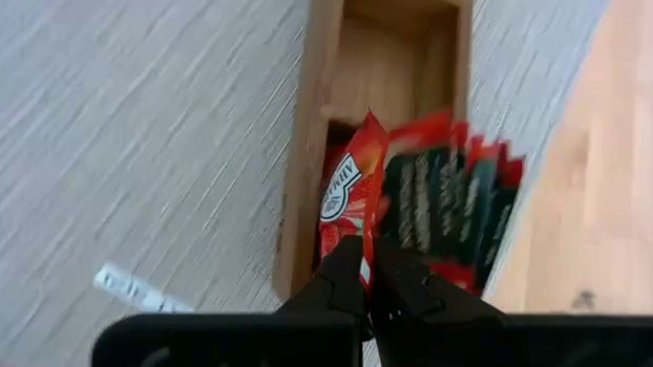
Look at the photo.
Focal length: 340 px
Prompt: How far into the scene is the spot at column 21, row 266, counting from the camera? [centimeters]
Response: Depth: 14.8 centimeters.

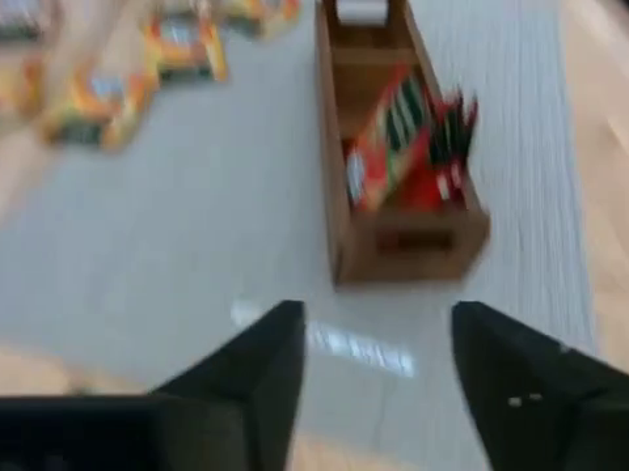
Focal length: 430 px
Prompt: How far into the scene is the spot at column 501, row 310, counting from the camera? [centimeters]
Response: Depth: 23.9 centimeters.

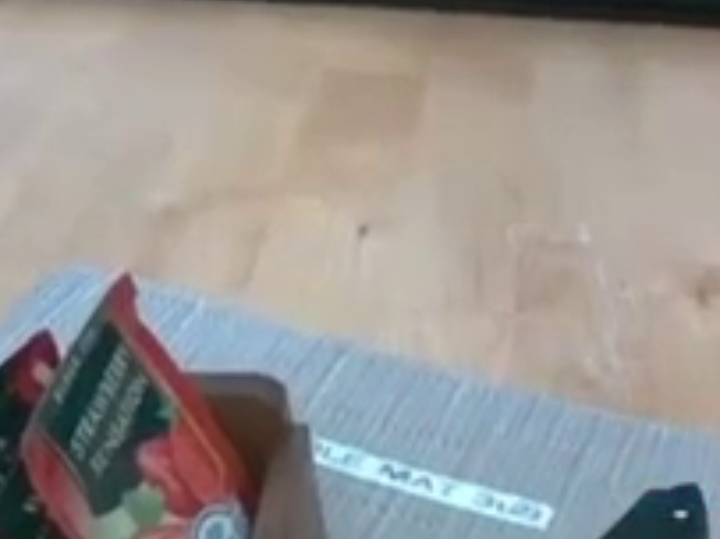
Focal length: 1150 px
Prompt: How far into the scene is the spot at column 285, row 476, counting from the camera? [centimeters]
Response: Depth: 29.0 centimeters.

